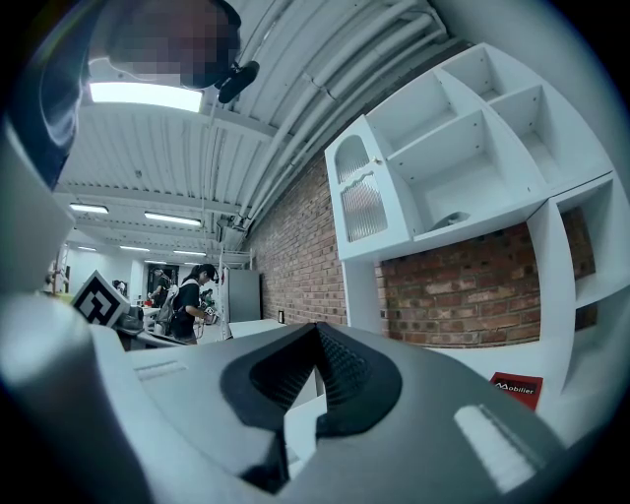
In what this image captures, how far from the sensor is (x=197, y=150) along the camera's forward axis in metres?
1.406

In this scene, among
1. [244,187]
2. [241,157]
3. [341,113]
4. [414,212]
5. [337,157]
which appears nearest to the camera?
[414,212]

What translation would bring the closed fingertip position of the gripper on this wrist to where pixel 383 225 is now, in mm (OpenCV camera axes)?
(231, -134, 361)

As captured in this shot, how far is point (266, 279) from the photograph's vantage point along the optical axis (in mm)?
2209

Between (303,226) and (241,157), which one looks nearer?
(303,226)

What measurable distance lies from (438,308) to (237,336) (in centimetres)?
148.1

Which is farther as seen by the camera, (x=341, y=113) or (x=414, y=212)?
(x=341, y=113)

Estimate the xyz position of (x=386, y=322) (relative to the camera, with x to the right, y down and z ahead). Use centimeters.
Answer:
(37.7, 39.1, 70.9)

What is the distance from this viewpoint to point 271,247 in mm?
2140

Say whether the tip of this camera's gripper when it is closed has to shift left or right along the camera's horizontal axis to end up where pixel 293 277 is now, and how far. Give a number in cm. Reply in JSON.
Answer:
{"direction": "left", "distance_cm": 23.1}

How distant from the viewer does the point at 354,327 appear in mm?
553

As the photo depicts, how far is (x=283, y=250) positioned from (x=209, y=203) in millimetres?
2028

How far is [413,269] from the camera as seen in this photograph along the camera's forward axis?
24.81 inches

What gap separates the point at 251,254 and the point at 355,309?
9.241 feet

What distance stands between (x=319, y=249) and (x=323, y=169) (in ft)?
2.463

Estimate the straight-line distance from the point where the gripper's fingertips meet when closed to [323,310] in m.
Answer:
1.105

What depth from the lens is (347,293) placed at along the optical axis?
57.4cm

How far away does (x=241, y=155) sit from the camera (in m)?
1.664

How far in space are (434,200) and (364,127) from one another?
438 millimetres

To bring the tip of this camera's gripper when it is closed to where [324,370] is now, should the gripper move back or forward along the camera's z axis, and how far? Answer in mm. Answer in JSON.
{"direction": "back", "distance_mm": 20}

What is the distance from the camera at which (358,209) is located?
1.845 feet

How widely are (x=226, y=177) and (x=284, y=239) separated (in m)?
1.474

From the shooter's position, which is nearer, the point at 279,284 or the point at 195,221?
the point at 279,284

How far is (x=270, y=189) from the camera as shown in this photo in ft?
6.412

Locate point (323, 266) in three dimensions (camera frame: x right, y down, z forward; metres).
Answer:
(0.055, 0.130, 1.170)

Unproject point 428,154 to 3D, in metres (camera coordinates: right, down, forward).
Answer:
(0.412, -0.352, 0.410)

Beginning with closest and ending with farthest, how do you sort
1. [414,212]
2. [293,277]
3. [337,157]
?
[414,212]
[337,157]
[293,277]
